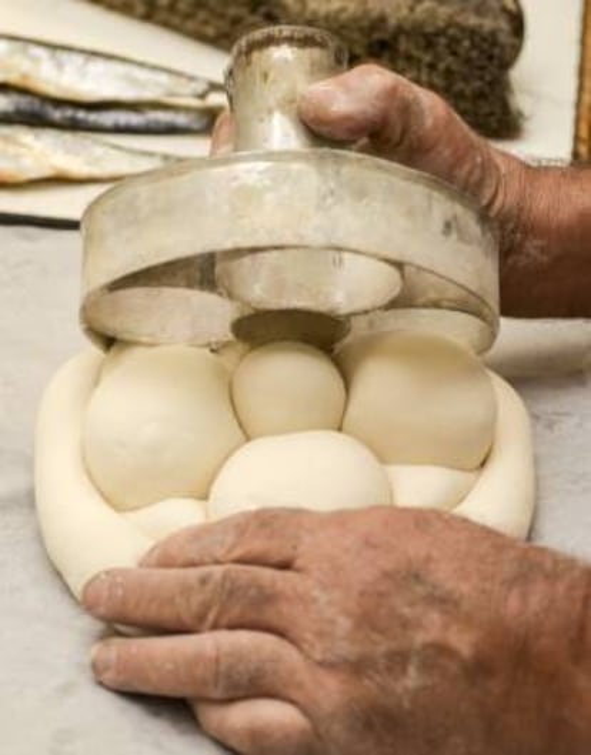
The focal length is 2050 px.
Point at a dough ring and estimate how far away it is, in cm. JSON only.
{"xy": [271, 457], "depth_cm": 84.1}
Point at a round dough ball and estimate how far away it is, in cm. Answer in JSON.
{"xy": [300, 475], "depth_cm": 83.3}
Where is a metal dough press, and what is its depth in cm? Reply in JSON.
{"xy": [284, 230], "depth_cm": 81.5}
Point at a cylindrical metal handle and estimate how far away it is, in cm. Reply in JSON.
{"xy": [279, 84], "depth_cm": 87.6}
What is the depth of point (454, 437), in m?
0.876
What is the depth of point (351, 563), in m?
0.777
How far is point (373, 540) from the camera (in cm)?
78.2
